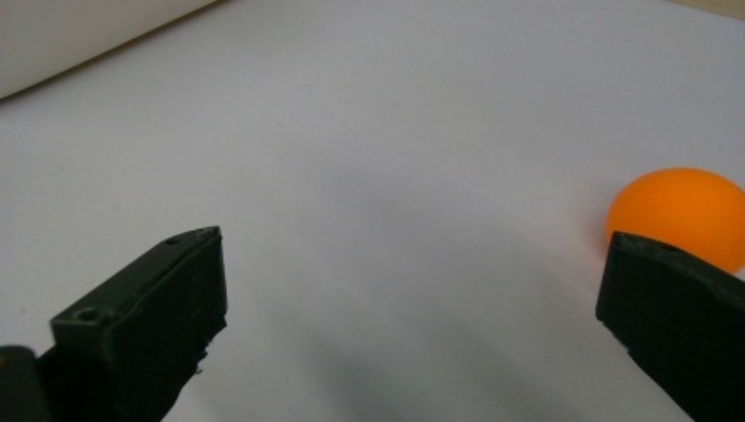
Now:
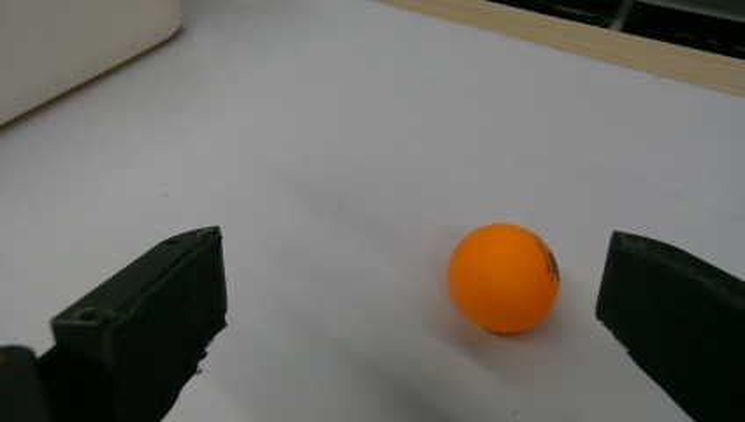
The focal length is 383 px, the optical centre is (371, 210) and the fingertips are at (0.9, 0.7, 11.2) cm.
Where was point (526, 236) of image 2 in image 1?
[719, 181]
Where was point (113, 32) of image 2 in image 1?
out of view
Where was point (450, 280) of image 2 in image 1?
[610, 227]
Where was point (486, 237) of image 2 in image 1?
[663, 181]
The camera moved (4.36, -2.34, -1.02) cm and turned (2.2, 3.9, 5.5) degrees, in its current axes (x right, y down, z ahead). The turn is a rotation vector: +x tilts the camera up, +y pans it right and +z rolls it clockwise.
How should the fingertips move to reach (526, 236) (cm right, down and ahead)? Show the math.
Same point in image 1: (719, 181)
Lens distortion: small
Without the rotation = (719, 181) rotated by (-2.2, -3.9, -5.5) degrees = (670, 167)
Disparity in x = 670 - 526 = 144 px
Pixels from centre = 670 - 371 = 299 px
Depth = (focal length * move right - pixels from centre * move ahead) / disparity = (383 * 4.36 - 299 * (-1.02)) / 144 = (1669.88 - (-304.98)) / 144 = 1974.86 / 144 = 13.7 cm
Right of the camera = (x - centre x) * depth / focal length = (526 - 371) * 13.7 / 383 = 5.5 cm
Down from the camera = (y - centre y) * depth / focal length = (236 - 210) * 13.7 / 383 = 0.9 cm
From the fingertips = (right, down, depth) - fingertips = (5.5, 0.9, 13.7) - (0.9, 0.7, 11.2) = (4.6, 0.2, 2.5) cm
Between the fingers? no
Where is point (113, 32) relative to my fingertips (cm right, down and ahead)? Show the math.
Same point in image 1: out of view, so can't triangulate
Depth: about 25.6 cm
Right of the camera: about -17.5 cm
Down from the camera: about -12.0 cm
From the fingertips = (right, down, depth) - fingertips = (-17.5, -12.0, 25.6) - (0.9, 0.7, 11.2) = (-18.4, -12.7, 14.4) cm
Between the fingers? no
